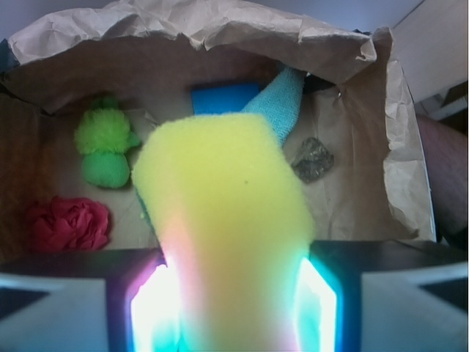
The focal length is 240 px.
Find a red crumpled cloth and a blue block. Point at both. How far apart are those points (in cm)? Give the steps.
Red crumpled cloth: at (68, 223), depth ~ 18.3 cm
Blue block: at (223, 97), depth ~ 22.1 cm
Gap in the image plane ~ 16.4 cm
Depth gap = 22.1 - 18.3 = 3.8 cm
Distance = sqrt(gap in the image plane**2 + depth gap**2) = sqrt(16.4**2 + 3.8**2) = 16.8 cm
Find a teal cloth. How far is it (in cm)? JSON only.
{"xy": [282, 98], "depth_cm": 20.1}
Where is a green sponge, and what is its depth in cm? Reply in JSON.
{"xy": [107, 149], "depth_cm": 19.3}
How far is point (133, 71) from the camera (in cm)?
19.5
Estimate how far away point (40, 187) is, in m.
0.197
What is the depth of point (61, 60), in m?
0.150
